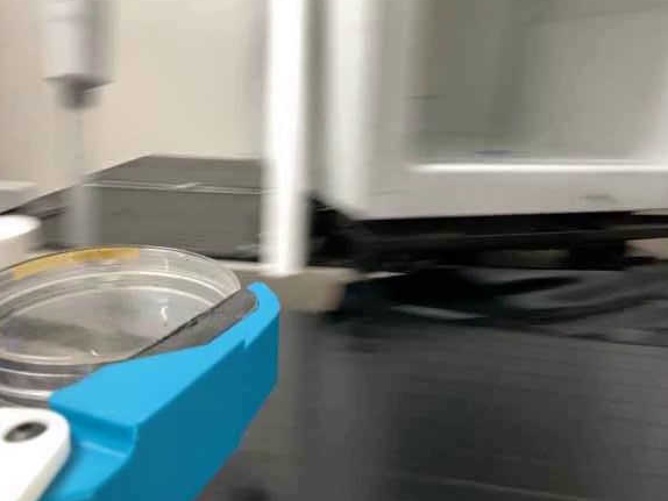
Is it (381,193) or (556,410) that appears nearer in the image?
(556,410)

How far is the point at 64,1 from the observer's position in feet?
1.03

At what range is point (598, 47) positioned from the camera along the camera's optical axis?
50.3cm

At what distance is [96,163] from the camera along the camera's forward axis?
3.865 ft

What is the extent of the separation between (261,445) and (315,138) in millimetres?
223

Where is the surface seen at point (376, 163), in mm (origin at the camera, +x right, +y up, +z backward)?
(25, 52, -314)

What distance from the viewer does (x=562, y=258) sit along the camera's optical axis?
0.42 m

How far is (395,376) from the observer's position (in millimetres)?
248

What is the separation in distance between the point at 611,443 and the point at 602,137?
1.237ft

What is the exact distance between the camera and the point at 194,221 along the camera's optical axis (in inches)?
19.73

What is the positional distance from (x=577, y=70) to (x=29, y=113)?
3.604ft

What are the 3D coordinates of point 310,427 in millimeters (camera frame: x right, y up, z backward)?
(-10, -70, -210)

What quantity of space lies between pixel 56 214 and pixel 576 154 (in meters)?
0.51

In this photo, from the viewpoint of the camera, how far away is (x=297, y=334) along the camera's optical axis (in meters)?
0.28

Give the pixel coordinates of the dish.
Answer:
[82,313]

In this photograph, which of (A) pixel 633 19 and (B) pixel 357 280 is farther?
(A) pixel 633 19

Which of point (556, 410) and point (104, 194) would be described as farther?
point (104, 194)

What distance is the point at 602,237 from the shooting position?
0.41 metres
